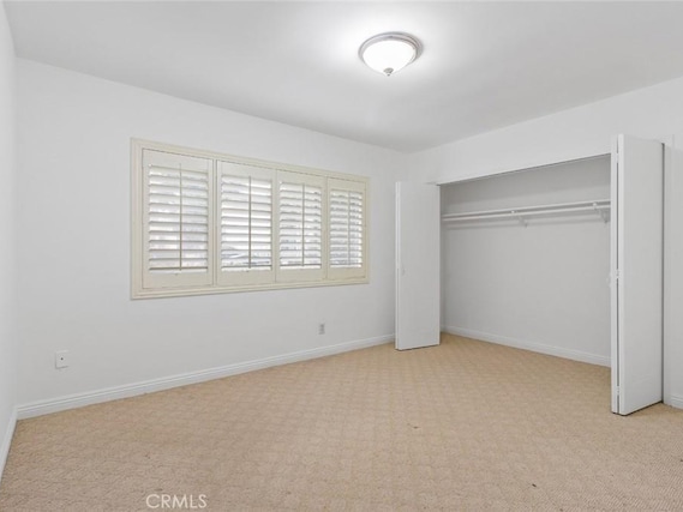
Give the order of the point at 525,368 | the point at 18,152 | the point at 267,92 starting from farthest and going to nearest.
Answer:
the point at 525,368
the point at 267,92
the point at 18,152

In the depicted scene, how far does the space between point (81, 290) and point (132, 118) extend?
1.41 metres

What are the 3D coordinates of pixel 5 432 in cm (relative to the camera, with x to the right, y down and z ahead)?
(-191, 100, 234)

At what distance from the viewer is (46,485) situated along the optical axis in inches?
80.9

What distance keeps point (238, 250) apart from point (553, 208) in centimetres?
337

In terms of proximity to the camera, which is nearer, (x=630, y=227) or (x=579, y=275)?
(x=630, y=227)

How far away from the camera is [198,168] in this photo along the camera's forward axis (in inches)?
142

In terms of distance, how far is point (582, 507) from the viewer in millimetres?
1862

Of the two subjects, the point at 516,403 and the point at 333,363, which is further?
the point at 333,363

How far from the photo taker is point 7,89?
2443 mm

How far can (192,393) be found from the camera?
3.33 meters

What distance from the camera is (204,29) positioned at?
247cm

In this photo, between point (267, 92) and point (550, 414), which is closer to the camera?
point (550, 414)

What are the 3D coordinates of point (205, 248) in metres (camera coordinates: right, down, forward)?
(-1.22, -0.06, 3.67)

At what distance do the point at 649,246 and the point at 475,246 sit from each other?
240 cm

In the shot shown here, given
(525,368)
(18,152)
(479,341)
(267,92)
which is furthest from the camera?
(479,341)

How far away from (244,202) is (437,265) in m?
2.50

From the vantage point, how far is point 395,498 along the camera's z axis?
1933mm

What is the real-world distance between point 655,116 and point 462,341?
3127 millimetres

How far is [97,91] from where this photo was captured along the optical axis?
3129 millimetres

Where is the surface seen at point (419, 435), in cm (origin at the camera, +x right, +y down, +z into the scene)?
(49, 114, 257)

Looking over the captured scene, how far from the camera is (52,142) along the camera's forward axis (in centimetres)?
294

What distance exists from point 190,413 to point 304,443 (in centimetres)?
97
